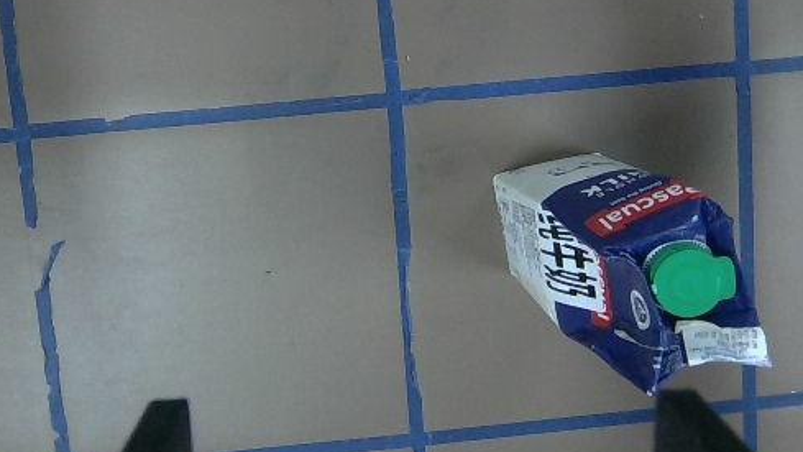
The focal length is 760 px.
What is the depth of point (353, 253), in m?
0.516
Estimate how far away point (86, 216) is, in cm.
50.5
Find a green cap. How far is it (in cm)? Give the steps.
Location: (692, 278)
Edges: (652, 290), (733, 263)
Apparent span = √((733 - 652)² + (290 - 263)²) = 85 px
True span ≈ 3.7 cm
Distance from the camera = focal length × true span / apparent span = 760 × 3.7 / 85 = 33.1 cm
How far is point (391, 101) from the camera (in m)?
0.505
